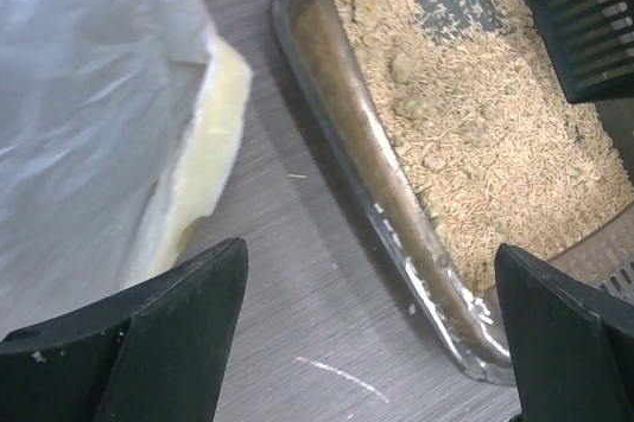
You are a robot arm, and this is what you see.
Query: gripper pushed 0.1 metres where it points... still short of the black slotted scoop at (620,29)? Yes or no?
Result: yes
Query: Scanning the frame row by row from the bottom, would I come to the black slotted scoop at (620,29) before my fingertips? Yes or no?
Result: No.
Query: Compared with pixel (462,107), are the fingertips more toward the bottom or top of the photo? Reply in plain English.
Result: The fingertips are nearer the bottom of the photo than pixel (462,107).
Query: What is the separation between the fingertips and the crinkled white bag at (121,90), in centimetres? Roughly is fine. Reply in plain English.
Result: The crinkled white bag at (121,90) lies roughly 9 centimetres from the fingertips.
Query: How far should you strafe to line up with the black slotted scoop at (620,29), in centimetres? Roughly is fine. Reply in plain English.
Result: The arm's lateral step to align the jaws with the black slotted scoop at (620,29) is 17 centimetres right.
